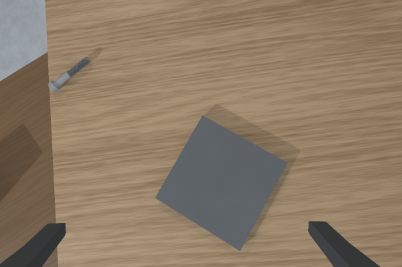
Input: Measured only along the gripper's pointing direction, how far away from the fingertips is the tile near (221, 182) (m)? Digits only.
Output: 0.114
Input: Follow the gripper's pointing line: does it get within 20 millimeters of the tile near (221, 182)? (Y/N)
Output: N.
